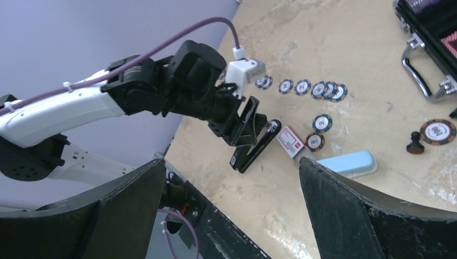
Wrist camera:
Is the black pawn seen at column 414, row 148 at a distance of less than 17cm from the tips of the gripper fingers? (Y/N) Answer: N
